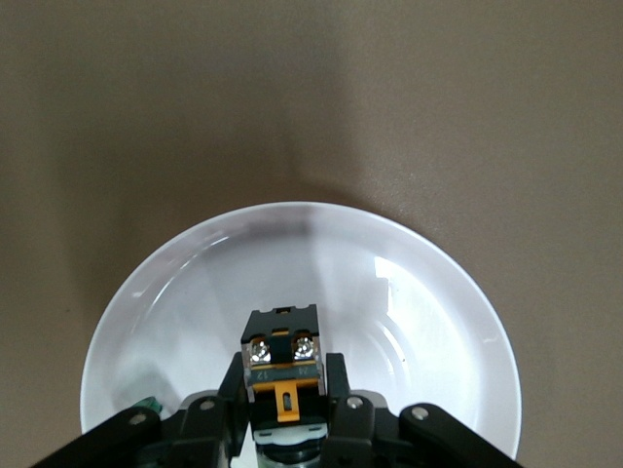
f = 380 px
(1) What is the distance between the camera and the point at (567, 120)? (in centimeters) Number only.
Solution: 16.0
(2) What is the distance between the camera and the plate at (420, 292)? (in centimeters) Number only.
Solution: 16.3
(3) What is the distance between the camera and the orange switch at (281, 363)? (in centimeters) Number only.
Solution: 13.3
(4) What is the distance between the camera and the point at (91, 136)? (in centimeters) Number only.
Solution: 16.0
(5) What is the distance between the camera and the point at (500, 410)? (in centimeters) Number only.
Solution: 16.1
